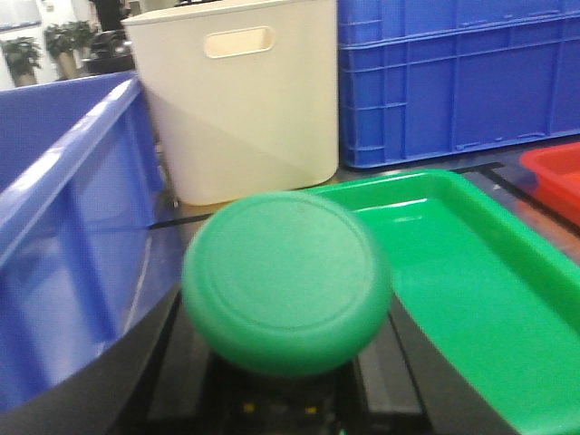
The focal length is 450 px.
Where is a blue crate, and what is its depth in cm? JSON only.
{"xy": [478, 90], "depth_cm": 58.3}
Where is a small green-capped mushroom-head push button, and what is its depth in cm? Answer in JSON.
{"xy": [286, 276], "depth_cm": 7.6}
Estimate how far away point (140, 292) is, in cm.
42.7
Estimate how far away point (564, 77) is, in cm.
58.8
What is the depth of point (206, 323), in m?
0.07
